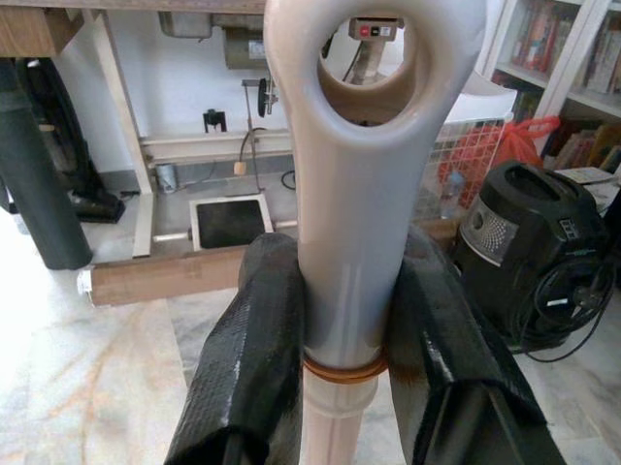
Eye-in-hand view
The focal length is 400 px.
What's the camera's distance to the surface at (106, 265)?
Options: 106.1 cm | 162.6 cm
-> 106.1 cm
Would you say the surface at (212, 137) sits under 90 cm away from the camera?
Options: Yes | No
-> No
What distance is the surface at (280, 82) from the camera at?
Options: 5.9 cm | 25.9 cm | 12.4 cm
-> 5.9 cm
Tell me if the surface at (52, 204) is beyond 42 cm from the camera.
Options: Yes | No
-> Yes
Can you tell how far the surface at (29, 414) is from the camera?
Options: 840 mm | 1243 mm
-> 840 mm
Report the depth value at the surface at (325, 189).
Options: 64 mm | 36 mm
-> 64 mm
